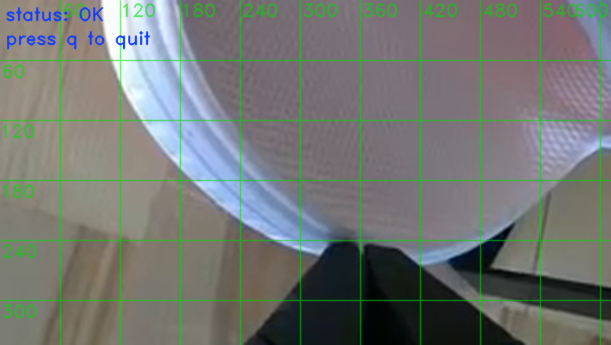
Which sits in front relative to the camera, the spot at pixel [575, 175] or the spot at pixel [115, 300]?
The spot at pixel [115, 300]
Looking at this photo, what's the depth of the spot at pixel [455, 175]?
129 millimetres
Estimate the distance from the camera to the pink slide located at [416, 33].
126 millimetres
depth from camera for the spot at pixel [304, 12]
117 millimetres
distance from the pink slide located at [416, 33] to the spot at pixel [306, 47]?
21 millimetres
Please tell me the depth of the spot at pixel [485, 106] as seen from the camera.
132 millimetres
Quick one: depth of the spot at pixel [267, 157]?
112 millimetres
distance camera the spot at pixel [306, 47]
117 millimetres
